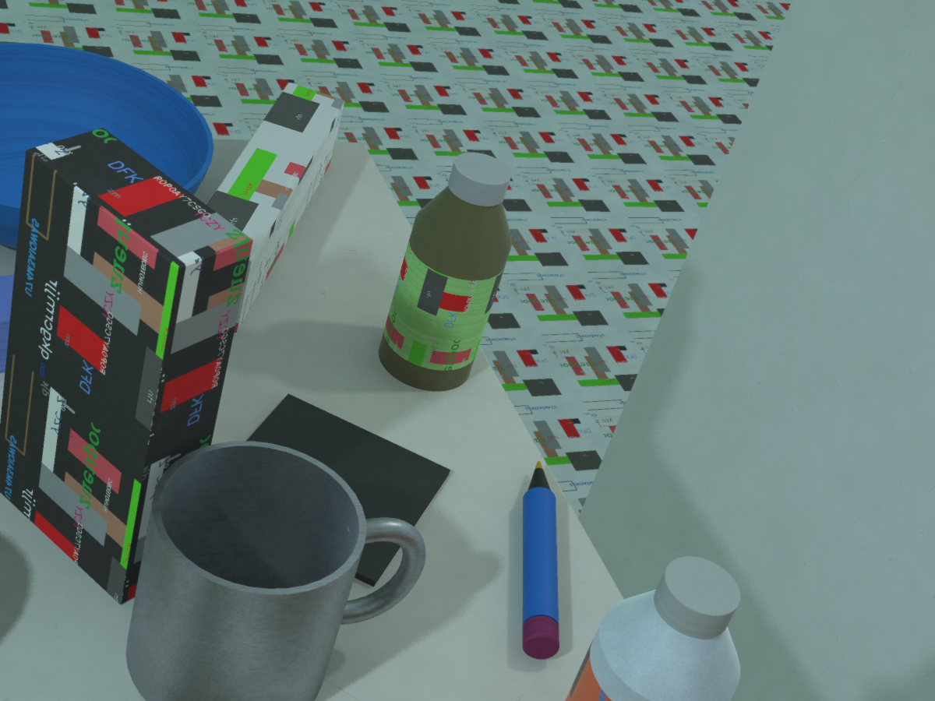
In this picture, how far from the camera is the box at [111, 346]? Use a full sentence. Looking through the camera, the box at [111, 346] is about 0.593 metres away.
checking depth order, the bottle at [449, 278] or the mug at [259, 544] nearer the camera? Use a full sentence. Comparing how far the bottle at [449, 278] and the mug at [259, 544] are from the camera, the nearer is the mug.
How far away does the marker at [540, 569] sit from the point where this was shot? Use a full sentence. In this image, the depth of the marker at [540, 569] is roughly 0.715 metres.
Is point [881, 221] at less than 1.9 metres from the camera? yes
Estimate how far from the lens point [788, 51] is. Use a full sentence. From the lens, point [788, 51] is about 1.095 metres away.
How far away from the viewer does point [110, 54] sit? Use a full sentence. The depth of point [110, 54] is 2.609 metres.
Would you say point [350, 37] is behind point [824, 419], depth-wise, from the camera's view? yes
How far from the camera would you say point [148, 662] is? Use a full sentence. The estimated depth of point [148, 662] from the camera is 0.609 metres.
